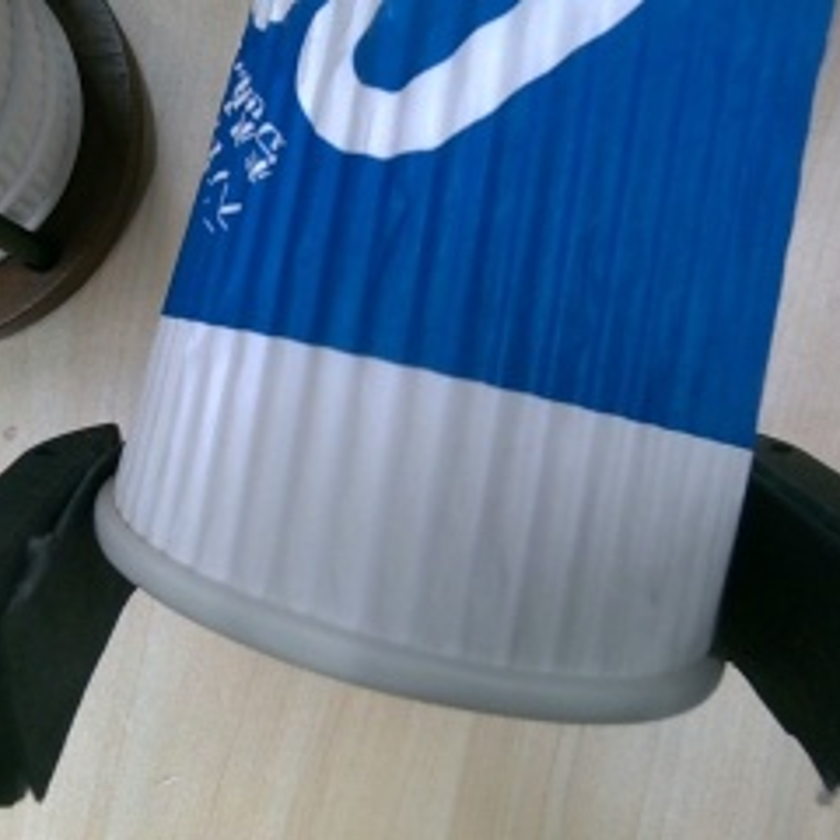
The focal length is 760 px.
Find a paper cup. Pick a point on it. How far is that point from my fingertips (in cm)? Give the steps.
Where the fingertips would meet: at (394, 470), depth ≈ 11.4 cm
Paper cup: at (425, 495), depth ≈ 5.5 cm
Ahead = object depth - fingertip depth = 5.5 - 11.4 = -5.9 cm
Right of the fingertips ≈ -0.3 cm
Down from the fingertips ≈ -0.2 cm
Straight-line distance = √(ahead² + right² + down²) = √((-5.9)² + (-0.3)² + (-0.2)²) = 5.9 cm
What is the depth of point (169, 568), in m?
0.061
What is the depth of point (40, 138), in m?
0.155
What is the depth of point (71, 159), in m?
0.171
